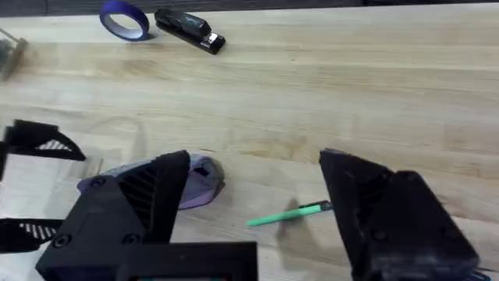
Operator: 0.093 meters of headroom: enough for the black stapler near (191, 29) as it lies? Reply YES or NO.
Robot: YES.
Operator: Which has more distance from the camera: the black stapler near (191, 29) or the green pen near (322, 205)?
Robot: The black stapler.
